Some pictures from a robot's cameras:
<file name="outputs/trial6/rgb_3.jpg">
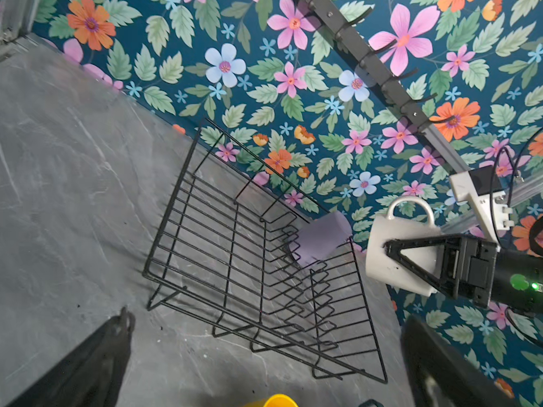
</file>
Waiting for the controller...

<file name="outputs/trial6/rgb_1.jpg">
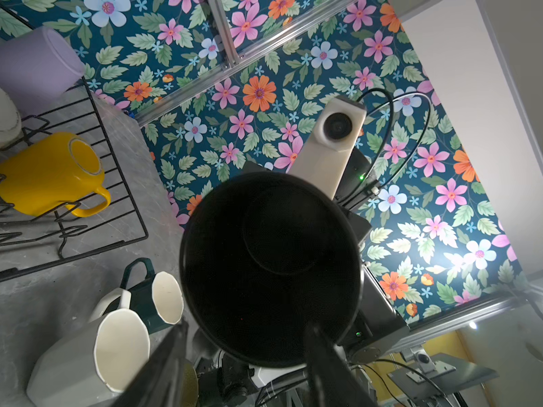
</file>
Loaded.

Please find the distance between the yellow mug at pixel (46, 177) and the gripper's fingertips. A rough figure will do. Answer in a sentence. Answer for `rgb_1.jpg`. Measured at the fingertips, my distance to the yellow mug at pixel (46, 177) is 0.32 metres.
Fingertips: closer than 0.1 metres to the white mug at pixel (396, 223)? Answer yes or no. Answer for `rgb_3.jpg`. No.
